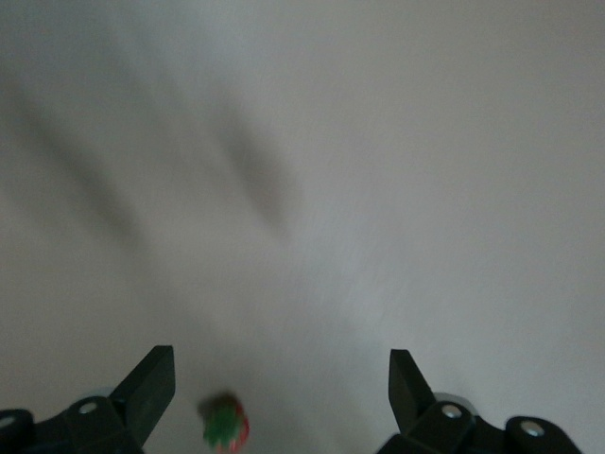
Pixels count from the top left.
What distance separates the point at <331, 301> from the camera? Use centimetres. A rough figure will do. 26 cm
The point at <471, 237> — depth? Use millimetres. 272 mm
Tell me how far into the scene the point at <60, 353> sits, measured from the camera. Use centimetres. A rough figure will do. 24 cm
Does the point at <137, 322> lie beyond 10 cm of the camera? yes
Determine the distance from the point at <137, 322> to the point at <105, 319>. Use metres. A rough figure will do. 0.02 m
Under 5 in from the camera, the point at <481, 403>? no
